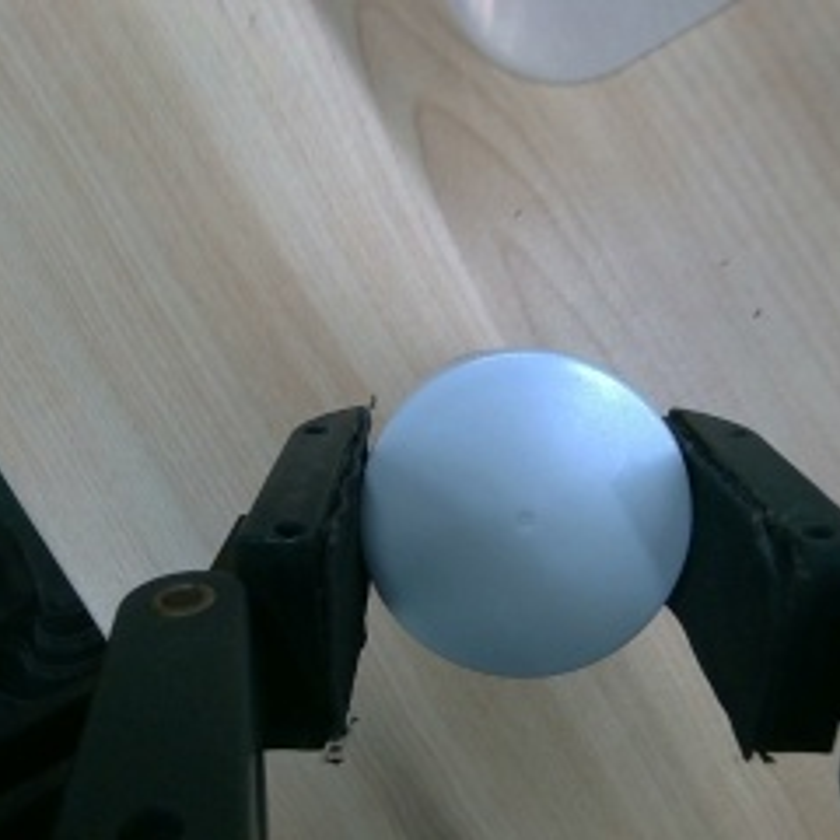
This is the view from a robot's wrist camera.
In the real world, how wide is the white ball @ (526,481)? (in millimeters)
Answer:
Maybe 38 mm.
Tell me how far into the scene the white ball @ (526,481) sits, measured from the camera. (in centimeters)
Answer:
9 cm from the camera.
